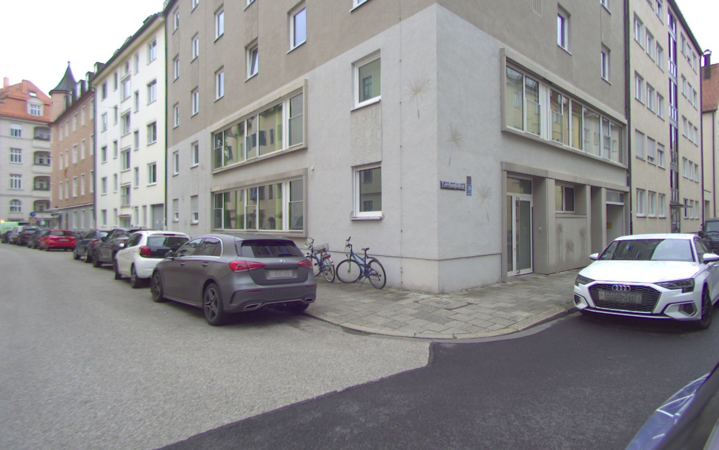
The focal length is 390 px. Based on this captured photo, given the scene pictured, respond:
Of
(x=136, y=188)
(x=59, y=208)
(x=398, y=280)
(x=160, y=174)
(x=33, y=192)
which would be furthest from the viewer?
(x=33, y=192)

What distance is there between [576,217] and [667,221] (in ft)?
45.1

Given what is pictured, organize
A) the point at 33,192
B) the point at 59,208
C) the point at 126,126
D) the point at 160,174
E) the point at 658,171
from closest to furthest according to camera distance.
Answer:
the point at 658,171 → the point at 160,174 → the point at 126,126 → the point at 59,208 → the point at 33,192

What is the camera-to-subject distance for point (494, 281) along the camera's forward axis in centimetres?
982

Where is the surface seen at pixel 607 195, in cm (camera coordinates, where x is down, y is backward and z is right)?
(-109, -1507, 964)

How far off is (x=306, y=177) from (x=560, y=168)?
816 centimetres

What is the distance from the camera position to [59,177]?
46248mm

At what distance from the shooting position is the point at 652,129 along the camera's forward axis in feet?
65.6

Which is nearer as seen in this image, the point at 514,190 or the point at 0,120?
the point at 514,190

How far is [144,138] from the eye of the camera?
89.1 ft

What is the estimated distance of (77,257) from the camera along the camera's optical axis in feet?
63.3

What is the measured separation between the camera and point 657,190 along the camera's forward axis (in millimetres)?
21127

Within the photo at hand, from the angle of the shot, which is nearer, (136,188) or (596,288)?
(596,288)

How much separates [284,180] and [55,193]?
159ft

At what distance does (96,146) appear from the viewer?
116ft

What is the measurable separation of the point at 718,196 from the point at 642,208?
95.3 ft

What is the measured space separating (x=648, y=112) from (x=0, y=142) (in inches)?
3180

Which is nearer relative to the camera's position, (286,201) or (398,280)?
(398,280)

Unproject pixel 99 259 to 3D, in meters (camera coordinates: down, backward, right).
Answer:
(1.28, -14.98, -10.07)

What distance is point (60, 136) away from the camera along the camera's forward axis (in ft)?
152

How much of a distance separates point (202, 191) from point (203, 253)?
1383 cm

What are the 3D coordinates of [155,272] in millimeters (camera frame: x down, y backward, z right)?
(975, -8204, -4328)

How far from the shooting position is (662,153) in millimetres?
22062
